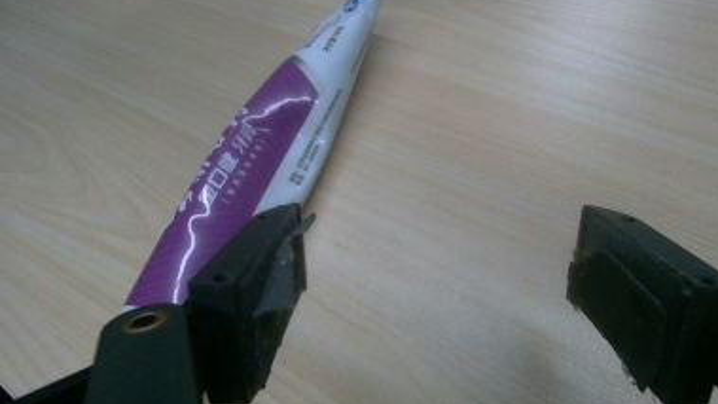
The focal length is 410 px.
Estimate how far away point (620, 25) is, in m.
0.207
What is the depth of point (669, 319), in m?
0.066
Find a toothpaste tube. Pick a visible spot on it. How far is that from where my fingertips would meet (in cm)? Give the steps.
Where the fingertips would meet: pixel (433, 224), depth: about 11.2 cm
Toothpaste tube: pixel (260, 169), depth: about 14.4 cm
Ahead = object depth - fingertip depth = 14.4 - 11.2 = 3.2 cm
Right of the fingertips: about -5.8 cm
Down from the fingertips: about -1.7 cm
Total distance = sqrt(ahead^2 + right^2 + down^2) = sqrt(3.2^2 + (-5.8)^2 + (-1.7)^2) = 6.8 cm
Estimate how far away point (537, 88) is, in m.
0.188
